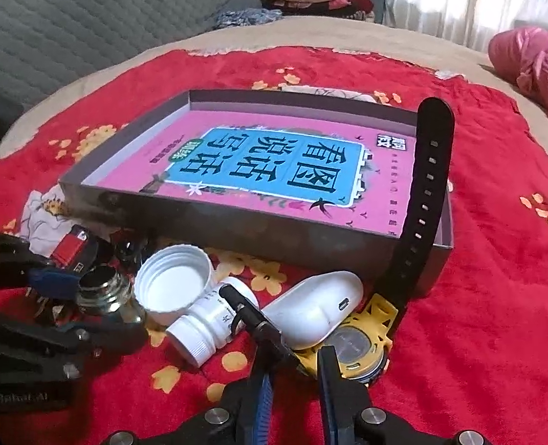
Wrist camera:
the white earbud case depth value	133 millimetres
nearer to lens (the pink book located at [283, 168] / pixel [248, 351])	pixel [248, 351]
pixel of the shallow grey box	[252, 224]
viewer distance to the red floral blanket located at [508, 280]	176 millimetres
